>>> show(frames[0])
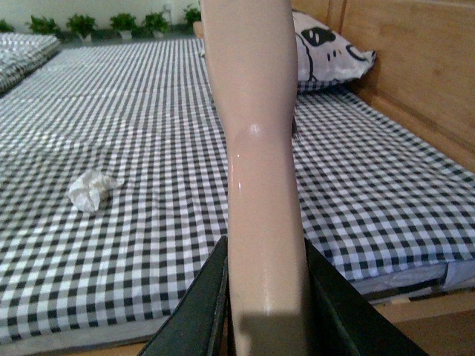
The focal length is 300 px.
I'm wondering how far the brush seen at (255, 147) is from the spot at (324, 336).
~5.6 centimetres
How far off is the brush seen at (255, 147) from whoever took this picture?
~9.5 centimetres
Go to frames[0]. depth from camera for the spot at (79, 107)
~81.4 centimetres
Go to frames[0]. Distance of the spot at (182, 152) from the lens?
~60.1 centimetres
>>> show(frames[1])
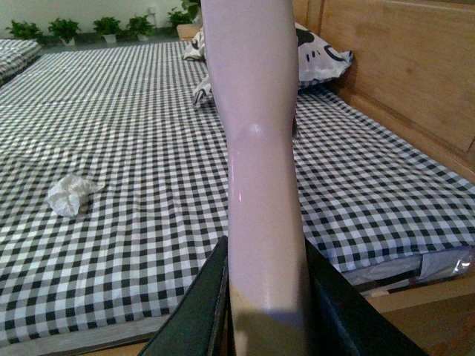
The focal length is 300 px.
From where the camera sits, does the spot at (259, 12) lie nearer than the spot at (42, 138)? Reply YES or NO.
YES
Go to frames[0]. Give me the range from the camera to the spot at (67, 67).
~113.8 centimetres
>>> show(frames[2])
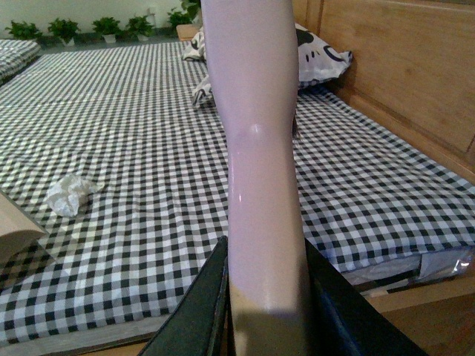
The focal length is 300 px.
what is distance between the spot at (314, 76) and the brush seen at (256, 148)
~80.1 centimetres
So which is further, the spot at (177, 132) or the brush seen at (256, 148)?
the spot at (177, 132)
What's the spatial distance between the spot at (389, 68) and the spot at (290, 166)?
~69.0 centimetres
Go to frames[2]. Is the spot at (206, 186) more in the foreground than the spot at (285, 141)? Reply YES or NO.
NO
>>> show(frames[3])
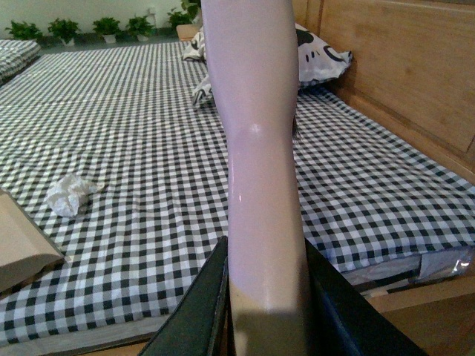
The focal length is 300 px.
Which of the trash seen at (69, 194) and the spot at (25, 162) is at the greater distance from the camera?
the spot at (25, 162)
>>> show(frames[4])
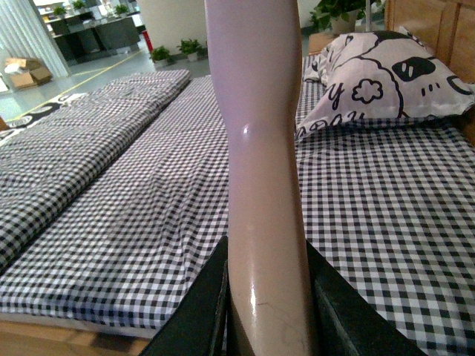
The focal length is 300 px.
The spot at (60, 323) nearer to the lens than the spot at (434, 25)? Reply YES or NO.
YES
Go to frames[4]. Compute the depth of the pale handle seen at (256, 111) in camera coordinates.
~10.3 centimetres
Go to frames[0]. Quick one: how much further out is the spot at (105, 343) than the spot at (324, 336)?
~29.2 centimetres
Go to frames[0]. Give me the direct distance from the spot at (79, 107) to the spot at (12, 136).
~19.3 centimetres
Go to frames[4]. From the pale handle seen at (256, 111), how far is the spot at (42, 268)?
~72.6 centimetres
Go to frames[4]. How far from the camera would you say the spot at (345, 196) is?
~62.1 centimetres
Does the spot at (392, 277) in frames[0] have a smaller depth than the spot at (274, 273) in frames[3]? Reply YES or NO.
NO
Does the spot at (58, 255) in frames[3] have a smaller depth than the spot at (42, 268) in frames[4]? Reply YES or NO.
YES
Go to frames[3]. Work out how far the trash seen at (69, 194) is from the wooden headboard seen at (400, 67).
~68.2 centimetres
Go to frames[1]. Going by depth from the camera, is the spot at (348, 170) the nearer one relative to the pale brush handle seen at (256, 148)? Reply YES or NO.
NO
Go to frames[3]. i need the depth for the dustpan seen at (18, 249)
~35.0 centimetres
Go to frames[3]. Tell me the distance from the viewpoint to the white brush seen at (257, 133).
~9.7 centimetres
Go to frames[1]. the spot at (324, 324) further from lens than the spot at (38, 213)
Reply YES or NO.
NO
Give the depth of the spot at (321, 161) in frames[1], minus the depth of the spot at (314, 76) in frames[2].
-25.5 centimetres
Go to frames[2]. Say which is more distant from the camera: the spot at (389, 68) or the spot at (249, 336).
the spot at (389, 68)
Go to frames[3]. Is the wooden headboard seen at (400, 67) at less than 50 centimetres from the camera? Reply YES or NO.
NO
